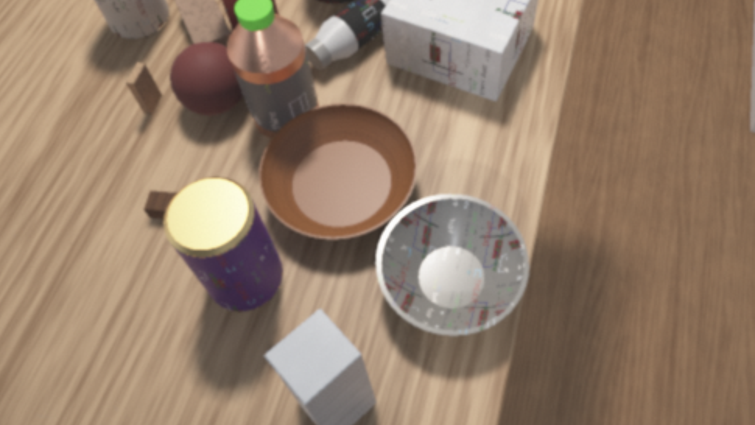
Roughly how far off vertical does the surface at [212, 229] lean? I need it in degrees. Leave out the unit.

90

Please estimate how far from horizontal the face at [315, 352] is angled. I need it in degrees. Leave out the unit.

0

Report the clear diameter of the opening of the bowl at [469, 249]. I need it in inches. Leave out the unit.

4.6

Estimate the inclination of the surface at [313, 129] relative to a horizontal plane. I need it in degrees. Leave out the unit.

46

